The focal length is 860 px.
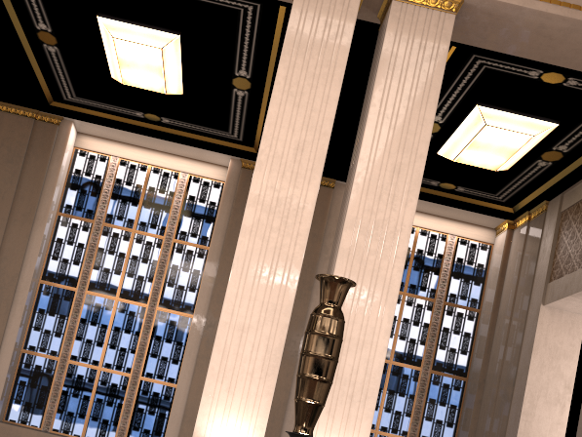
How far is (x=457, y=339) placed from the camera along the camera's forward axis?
53.6 feet

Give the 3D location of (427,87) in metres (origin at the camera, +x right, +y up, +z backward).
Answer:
(1.43, 1.36, -9.48)

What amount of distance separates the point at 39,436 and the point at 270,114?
798 cm

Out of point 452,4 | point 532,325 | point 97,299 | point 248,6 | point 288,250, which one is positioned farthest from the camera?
point 97,299

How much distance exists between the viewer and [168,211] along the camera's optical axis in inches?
645

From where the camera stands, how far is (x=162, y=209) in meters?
16.4

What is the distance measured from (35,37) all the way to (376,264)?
719 cm

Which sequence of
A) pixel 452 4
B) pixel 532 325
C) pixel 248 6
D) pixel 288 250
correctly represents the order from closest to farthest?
pixel 288 250, pixel 452 4, pixel 248 6, pixel 532 325

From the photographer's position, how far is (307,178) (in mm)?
9092

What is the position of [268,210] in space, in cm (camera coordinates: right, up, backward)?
(-23, 8, -896)

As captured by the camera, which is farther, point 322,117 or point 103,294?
point 103,294

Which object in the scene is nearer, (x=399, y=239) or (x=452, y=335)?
(x=399, y=239)

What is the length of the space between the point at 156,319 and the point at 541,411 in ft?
22.8

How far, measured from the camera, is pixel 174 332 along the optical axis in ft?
51.9

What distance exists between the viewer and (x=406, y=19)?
9.65 m

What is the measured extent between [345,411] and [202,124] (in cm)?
794

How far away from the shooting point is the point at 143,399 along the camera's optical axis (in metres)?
15.4

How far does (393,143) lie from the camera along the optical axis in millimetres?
9283

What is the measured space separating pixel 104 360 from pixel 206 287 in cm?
234

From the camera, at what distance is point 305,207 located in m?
9.01

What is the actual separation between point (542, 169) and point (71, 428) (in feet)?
30.3

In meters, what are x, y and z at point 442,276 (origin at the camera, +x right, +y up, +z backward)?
(2.88, -1.12, -16.61)
